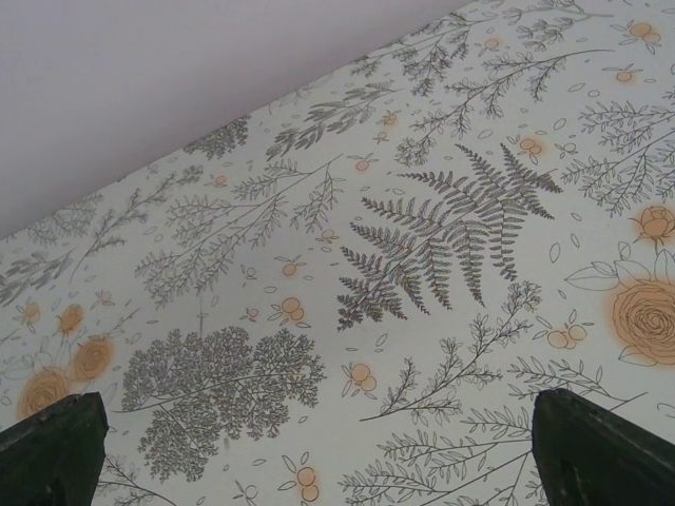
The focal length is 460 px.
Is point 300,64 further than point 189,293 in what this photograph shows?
Yes

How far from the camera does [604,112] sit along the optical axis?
29.5 cm

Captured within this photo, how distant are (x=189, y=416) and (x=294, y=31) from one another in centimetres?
27.7

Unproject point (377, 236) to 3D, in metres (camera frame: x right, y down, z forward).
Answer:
(0.024, -0.010, 0.290)

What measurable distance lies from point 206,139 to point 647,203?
0.980 ft

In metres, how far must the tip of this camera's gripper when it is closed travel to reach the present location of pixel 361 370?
0.166

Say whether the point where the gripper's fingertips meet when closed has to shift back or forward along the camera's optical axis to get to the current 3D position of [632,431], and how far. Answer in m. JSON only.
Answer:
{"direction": "back", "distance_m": 0.021}

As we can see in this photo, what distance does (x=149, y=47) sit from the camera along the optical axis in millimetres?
308

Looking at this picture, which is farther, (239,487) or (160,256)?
(160,256)

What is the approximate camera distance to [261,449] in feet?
0.818

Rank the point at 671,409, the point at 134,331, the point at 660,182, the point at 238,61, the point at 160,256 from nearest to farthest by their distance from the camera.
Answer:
1. the point at 671,409
2. the point at 660,182
3. the point at 134,331
4. the point at 160,256
5. the point at 238,61

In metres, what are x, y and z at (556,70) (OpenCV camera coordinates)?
(0.147, -0.123, 0.315)

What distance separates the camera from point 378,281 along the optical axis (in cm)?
27.7

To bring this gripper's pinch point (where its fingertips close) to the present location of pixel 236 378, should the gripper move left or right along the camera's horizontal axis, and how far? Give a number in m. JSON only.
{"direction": "left", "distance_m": 0.056}

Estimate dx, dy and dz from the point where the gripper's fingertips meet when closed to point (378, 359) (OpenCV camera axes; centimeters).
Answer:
(2.7, 2.6, 16.3)

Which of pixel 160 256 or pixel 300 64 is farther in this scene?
pixel 300 64

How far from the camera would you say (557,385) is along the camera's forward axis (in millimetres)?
235

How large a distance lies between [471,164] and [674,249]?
11.7 cm

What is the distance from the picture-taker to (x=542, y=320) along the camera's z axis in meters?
0.249

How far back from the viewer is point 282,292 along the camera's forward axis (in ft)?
0.941

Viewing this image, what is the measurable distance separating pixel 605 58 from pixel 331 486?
317 mm

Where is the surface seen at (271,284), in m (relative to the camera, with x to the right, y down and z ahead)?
(-0.043, 0.020, 0.291)

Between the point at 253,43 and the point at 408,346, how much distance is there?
0.796ft

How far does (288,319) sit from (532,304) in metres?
0.138

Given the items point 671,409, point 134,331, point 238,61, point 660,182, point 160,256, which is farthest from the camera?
point 238,61

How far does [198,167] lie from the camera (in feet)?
1.137

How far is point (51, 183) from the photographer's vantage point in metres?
0.354
